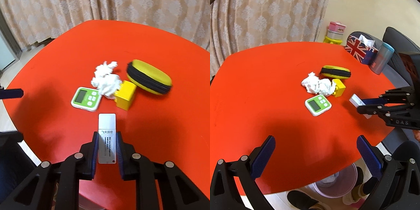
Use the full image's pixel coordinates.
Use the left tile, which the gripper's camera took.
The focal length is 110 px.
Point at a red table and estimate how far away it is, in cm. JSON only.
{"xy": [177, 135], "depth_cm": 14.1}
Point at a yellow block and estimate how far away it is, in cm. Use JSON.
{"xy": [125, 97], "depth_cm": 14.7}
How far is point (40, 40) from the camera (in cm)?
116.0
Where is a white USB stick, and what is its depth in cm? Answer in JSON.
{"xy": [106, 135], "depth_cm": 11.8}
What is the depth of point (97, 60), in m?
0.237
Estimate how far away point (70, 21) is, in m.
0.899
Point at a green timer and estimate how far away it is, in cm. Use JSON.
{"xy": [86, 99], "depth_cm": 18.1}
